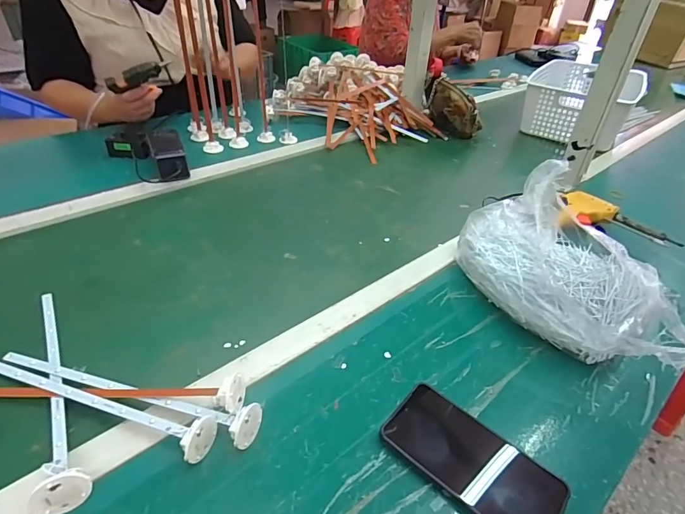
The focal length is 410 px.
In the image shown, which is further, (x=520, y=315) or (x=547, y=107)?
(x=547, y=107)

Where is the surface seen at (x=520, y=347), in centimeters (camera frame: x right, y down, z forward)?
(21.8, 11.1, 48.8)

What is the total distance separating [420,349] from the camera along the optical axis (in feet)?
1.57

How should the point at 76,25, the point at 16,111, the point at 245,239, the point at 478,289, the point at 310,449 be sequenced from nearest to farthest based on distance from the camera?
1. the point at 310,449
2. the point at 478,289
3. the point at 245,239
4. the point at 76,25
5. the point at 16,111

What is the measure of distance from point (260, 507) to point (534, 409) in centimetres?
28.5

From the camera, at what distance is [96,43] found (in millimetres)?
1010

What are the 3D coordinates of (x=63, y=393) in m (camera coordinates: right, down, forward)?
(-0.270, 0.132, 0.423)

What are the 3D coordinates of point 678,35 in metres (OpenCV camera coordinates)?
(1.677, -1.106, 1.940)

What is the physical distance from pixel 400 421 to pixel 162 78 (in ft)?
3.37

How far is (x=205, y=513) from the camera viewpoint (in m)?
0.34

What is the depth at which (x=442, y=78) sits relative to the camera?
1.00m

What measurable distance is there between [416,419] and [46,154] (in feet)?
2.70

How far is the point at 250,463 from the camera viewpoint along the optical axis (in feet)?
1.23

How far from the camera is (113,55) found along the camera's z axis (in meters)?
1.01

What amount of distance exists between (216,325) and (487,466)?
1.104ft

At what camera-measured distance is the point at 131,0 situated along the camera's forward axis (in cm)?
101.6

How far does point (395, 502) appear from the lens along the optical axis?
0.35 metres

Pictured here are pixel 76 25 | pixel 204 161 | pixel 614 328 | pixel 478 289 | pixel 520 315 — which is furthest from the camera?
pixel 76 25

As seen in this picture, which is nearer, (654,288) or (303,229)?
(654,288)

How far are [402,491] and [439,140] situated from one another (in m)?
0.86

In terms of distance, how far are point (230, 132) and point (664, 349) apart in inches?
34.26

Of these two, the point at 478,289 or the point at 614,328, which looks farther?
the point at 478,289

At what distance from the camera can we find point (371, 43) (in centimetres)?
165.9
